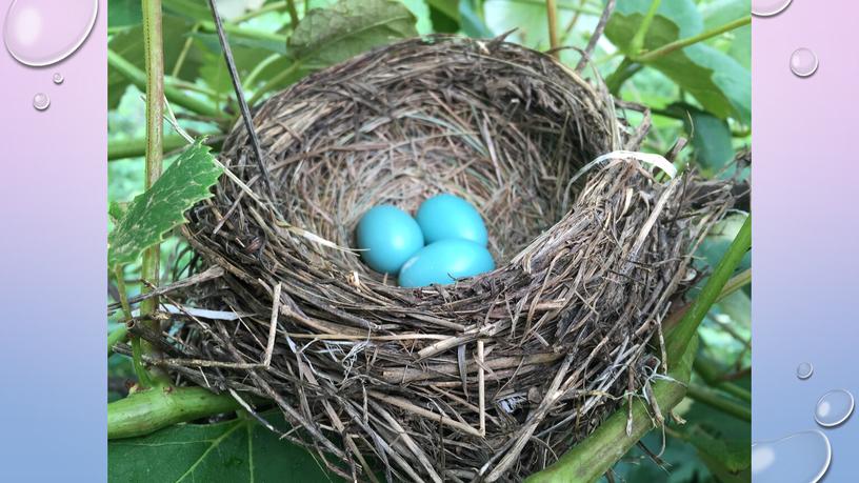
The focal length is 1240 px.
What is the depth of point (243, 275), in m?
0.289
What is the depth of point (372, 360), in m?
0.281
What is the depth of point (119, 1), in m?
0.372
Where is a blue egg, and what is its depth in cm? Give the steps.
Pixel: (445, 263)
Edge pixels: (400, 273), (491, 254)
Size in the image = sqrt((491 - 400)**2 + (273 - 254)**2) = 93 px
True size ~ 2.7 cm
Distance = focal length * true size / size in the image = 1240 * 2.7 / 93 = 36.0 cm
